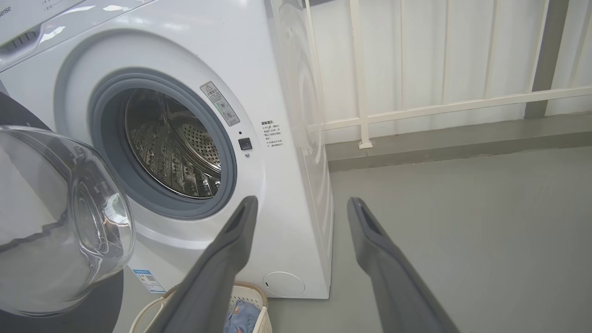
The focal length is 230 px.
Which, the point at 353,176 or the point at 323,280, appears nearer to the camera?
the point at 323,280

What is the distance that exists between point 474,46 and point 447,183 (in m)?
0.671

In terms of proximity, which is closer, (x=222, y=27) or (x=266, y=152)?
(x=222, y=27)

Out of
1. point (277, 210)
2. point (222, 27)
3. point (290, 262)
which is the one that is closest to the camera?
point (222, 27)

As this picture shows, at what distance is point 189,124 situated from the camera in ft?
2.709

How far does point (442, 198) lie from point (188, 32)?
3.153ft

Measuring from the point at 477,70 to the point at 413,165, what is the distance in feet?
1.777

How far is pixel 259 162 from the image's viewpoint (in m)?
0.444

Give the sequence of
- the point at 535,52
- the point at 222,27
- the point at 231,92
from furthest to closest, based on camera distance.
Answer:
the point at 535,52 → the point at 231,92 → the point at 222,27

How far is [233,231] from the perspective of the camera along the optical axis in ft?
0.285

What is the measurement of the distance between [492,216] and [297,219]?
709 millimetres

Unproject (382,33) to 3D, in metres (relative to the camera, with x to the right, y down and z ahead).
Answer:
(0.425, -0.738, 1.090)

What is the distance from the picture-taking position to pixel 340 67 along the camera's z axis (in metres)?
1.191

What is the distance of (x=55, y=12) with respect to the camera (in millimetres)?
358

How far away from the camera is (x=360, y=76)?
1.141m

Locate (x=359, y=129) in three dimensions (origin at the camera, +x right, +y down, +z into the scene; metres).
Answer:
(0.379, -0.326, 1.337)

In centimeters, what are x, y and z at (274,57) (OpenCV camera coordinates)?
(-3.1, -18.8, 33.5)

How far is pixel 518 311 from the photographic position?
0.480 metres

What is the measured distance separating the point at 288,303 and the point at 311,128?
18.89 inches

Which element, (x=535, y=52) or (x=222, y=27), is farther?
(x=535, y=52)

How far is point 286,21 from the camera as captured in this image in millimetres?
401

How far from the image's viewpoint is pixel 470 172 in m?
0.989

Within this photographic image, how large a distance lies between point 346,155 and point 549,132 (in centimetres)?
94.5
